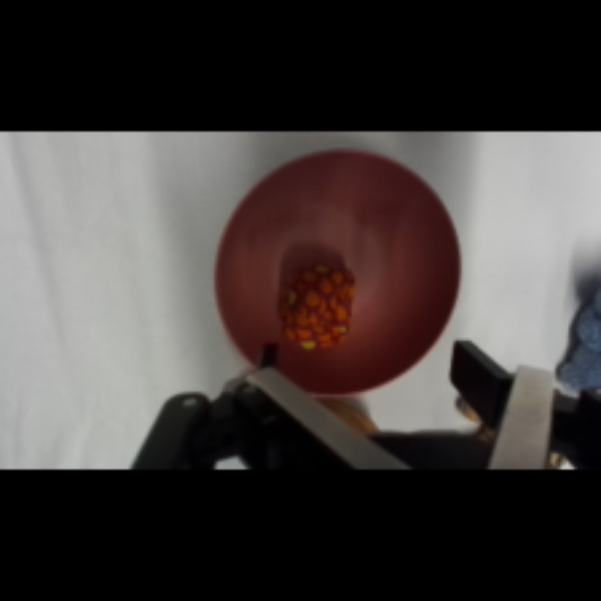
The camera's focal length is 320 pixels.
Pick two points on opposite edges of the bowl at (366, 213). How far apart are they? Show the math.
Actual size ≈ 16.8 cm
Edges: (233, 215), (445, 325)
Size in the image = √((445 - 233)² + (325 - 215)²) = 239 px
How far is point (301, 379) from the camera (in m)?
0.244
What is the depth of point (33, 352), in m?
0.271
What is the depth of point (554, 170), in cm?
27.8
